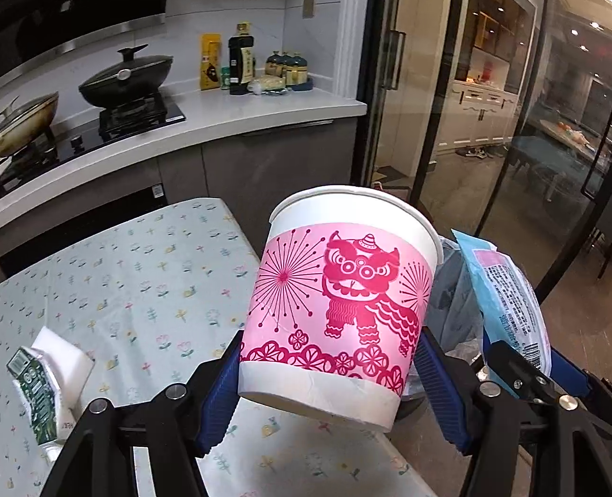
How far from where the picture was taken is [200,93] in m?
0.960

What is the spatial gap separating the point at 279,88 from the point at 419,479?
104.4cm

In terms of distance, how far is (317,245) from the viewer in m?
0.097

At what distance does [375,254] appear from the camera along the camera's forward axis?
9.5cm

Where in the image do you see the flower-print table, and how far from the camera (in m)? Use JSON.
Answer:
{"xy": [150, 289], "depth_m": 0.347}

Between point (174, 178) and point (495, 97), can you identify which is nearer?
point (495, 97)

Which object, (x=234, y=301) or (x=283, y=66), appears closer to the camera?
(x=234, y=301)

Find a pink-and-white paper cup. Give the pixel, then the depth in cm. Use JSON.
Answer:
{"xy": [344, 308], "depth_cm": 8.6}

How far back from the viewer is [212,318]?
31.7cm

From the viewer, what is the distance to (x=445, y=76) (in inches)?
24.11

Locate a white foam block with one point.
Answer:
[63, 355]

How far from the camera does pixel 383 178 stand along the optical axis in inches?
39.94

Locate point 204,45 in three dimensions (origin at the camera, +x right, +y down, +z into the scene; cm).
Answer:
(-42.2, -80.2, 89.7)

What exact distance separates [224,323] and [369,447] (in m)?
0.201

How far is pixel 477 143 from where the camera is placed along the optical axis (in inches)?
24.25

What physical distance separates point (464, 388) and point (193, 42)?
1.304 m

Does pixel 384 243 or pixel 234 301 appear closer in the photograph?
pixel 384 243

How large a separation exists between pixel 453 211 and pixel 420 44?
51.6 cm

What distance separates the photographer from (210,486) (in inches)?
7.09

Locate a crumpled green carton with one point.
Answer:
[34, 391]

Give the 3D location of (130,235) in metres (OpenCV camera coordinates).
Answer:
(-0.300, -0.024, 0.430)
